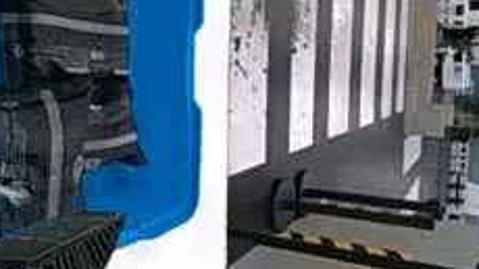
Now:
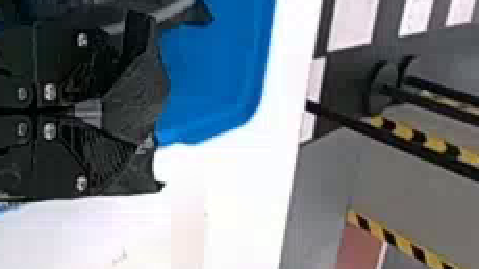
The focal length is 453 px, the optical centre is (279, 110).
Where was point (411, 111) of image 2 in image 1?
[315, 220]
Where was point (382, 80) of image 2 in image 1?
[282, 196]
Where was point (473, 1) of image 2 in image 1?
[347, 113]
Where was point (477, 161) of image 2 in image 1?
[382, 252]
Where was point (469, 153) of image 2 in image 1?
[373, 248]
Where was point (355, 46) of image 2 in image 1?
[253, 167]
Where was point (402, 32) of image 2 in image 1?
[292, 148]
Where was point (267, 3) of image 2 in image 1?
[195, 125]
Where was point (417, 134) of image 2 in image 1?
[324, 240]
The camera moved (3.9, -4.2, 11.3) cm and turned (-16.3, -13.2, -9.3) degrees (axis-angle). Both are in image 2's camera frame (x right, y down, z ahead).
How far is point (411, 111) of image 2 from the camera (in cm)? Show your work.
Match in image 1: (315, 220)
Lens distortion: small
Corrected for the turn = (315, 220) rotated by (16.3, 13.2, 9.3) degrees = (413, 104)
Disparity in y = 104 - 111 = -7 px, too small to triangulate
Depth ~ 275.4 cm
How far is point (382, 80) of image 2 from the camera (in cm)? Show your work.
Match in image 1: (282, 196)
Lens distortion: small
Corrected for the turn = (282, 196) rotated by (16.3, 13.2, 9.3) degrees = (384, 75)
Disparity in y = 75 - 80 = -5 px, too small to triangulate
Depth ~ 253.6 cm
